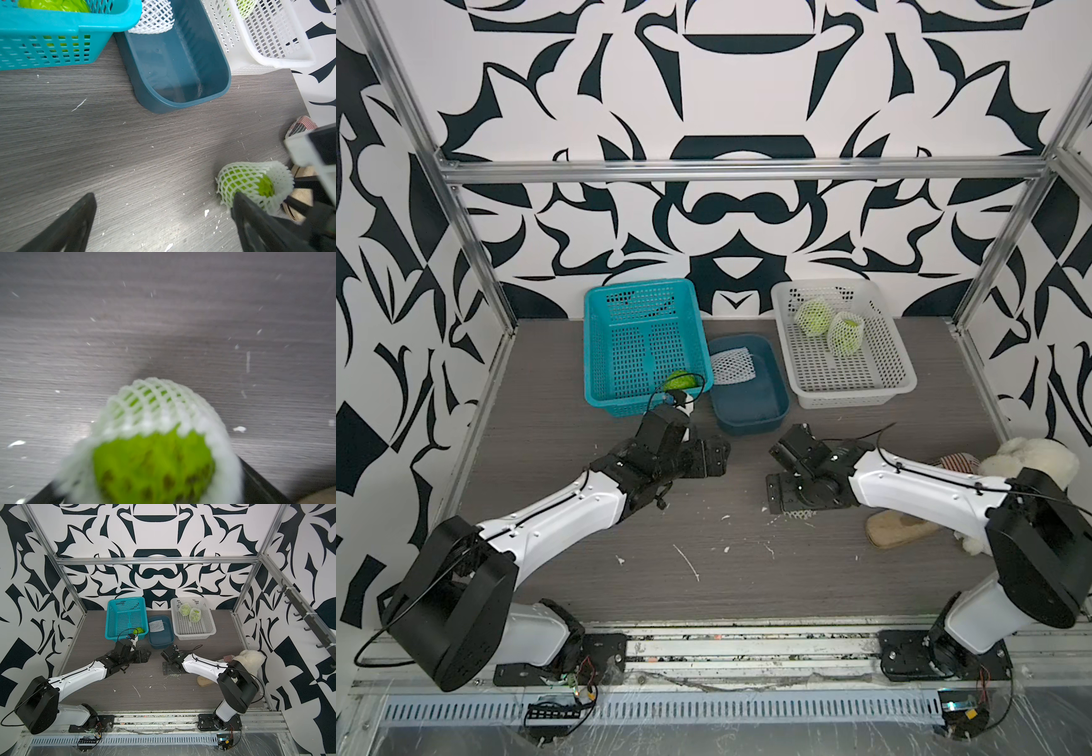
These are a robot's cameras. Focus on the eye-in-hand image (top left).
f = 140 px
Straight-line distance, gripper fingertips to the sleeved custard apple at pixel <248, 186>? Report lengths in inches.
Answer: ~6 in
